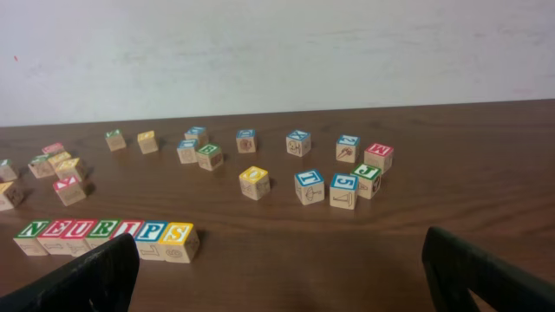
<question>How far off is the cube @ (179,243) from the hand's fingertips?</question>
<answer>My estimate: 22.3 cm.</answer>
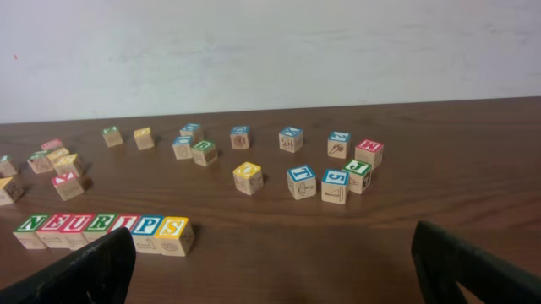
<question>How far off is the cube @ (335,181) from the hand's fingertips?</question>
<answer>My estimate: 25.6 cm.</answer>
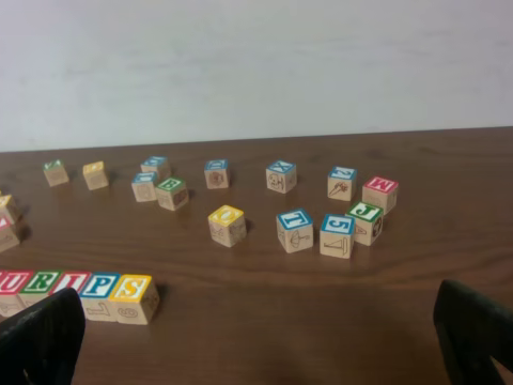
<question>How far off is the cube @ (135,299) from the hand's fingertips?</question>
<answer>My estimate: 22.3 cm.</answer>
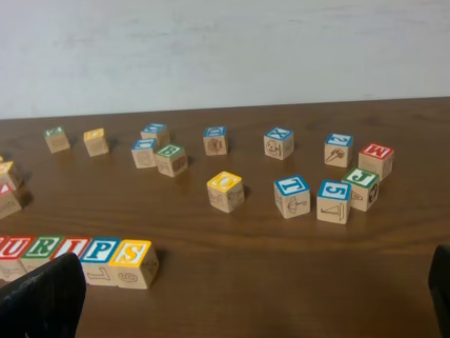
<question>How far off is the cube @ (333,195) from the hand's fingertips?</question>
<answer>My estimate: 25.6 cm.</answer>
